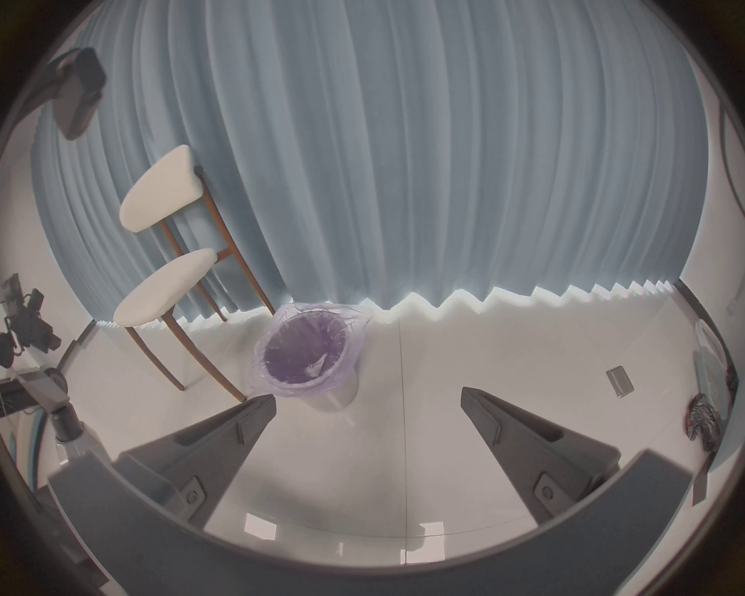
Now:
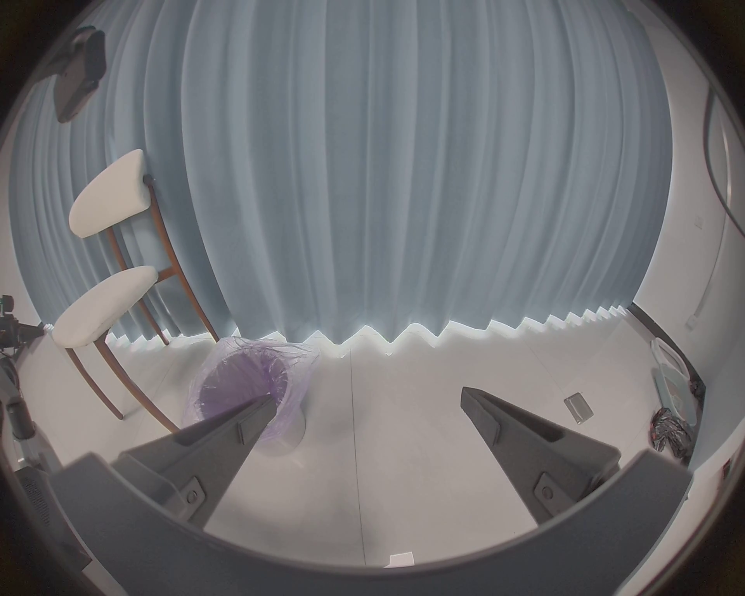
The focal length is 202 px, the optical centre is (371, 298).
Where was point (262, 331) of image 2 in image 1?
[316, 301]
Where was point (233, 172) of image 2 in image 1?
[279, 155]
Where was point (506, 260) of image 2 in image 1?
[550, 225]
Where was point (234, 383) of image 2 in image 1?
[295, 345]
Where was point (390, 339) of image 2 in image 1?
[436, 304]
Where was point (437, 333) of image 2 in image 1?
[482, 299]
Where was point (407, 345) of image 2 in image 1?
[452, 311]
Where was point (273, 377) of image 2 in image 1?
[331, 336]
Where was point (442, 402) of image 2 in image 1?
[486, 366]
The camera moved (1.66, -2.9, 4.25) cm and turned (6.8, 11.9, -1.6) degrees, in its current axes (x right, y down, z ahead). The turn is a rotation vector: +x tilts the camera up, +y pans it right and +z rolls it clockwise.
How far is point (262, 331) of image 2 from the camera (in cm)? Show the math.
In image 1: (316, 301)
Lens distortion: too large to triangulate
Depth ~ 76.6 cm
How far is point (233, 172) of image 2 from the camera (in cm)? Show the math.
In image 1: (279, 155)
Lens distortion: too large to triangulate
Depth ~ 45.0 cm
